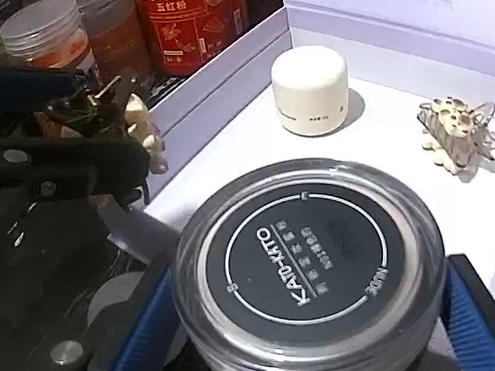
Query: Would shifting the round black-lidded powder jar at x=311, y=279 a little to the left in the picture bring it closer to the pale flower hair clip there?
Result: no
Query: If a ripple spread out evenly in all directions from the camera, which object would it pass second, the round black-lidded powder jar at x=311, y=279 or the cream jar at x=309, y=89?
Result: the cream jar
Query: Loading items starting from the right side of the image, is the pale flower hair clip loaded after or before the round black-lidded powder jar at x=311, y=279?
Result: before
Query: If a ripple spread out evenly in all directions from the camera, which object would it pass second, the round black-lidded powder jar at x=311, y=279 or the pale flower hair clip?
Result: the pale flower hair clip
